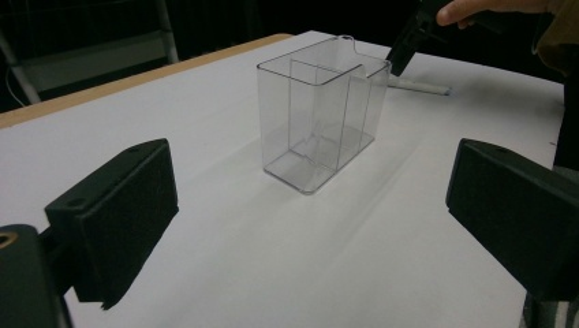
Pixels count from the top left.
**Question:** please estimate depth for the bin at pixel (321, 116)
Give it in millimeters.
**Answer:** It's 218 mm away.

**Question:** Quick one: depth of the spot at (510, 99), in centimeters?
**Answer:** Its depth is about 42.4 cm.

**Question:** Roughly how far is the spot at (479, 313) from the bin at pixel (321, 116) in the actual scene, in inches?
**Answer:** Estimated: 6.3 in.

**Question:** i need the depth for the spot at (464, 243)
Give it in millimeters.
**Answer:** Approximately 219 mm.

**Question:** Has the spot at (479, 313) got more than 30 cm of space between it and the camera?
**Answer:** no

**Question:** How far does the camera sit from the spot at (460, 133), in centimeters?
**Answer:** 34.7 cm, roughly.

